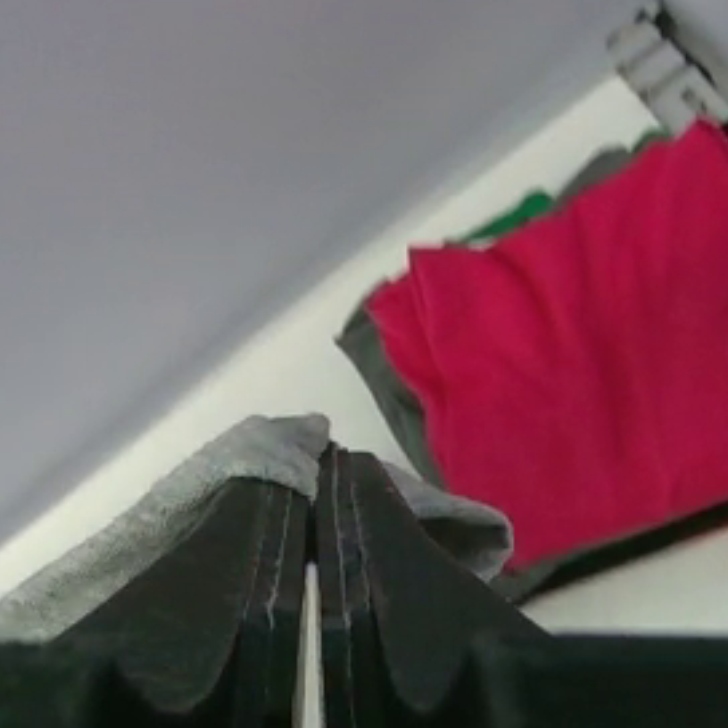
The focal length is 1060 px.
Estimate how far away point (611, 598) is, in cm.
61.7
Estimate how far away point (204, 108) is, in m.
0.656
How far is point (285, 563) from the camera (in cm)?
9.7
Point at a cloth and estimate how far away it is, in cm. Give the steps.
Pixel: (608, 365)
Endpoints: (567, 206), (669, 516)
Size in the image = √((669 − 567)² + (516 − 206)²) = 326 px
Actual size ≈ 18.9 cm
Distance = focal length × actual size ÷ size in the image = 1060 × 18.9 ÷ 326 = 61.5 cm
